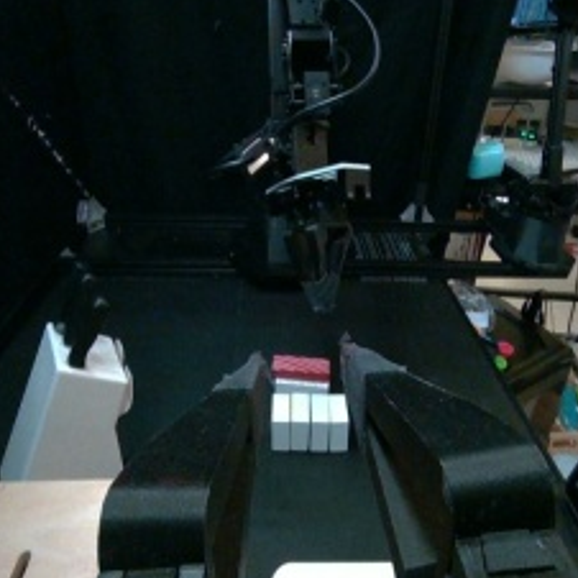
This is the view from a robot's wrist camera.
Input: Between point (152,571) and point (487,515), how far is it? I need it in centimetres.
Output: Roughly 6.0 centimetres.
Input: Estimate depth: point (523,507). I need it in centimetres.
Output: Roughly 7.0 centimetres.
Input: Compute the depth of point (494,505) in camera coordinates. I need it in centimetres.
Output: Roughly 7.0 centimetres.
Input: Range to point (162,538)? I need it in centimetres.
Output: Roughly 6.9 centimetres.
